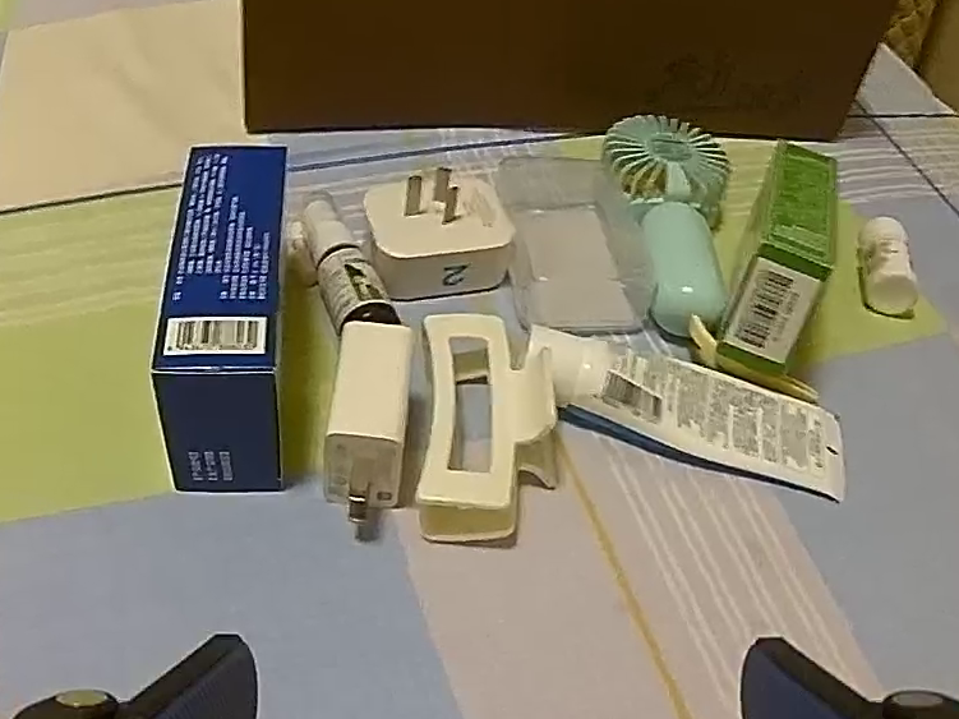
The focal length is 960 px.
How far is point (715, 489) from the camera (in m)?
0.359
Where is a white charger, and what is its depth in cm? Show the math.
Pixel: (368, 415)
Edge pixels: (356, 532), (376, 322)
Apparent size = √((376 − 356)² + (532 − 322)²) = 211 px
Real size ≈ 7.3 cm
Depth = focal length × real size / apparent size = 960 × 7.3 / 211 = 33.2 cm
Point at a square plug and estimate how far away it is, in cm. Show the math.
Pixel: (437, 235)
Edge pixels: (371, 244), (510, 221)
Apparent size = √((510 − 371)² + (244 − 221)²) = 141 px
Real size ≈ 6.0 cm
Depth = focal length × real size / apparent size = 960 × 6.0 / 141 = 40.9 cm
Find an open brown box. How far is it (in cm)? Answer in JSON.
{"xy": [551, 17], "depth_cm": 42.6}
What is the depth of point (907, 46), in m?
1.032
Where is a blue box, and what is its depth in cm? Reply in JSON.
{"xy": [218, 318], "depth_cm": 29.1}
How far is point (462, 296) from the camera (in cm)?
40.4
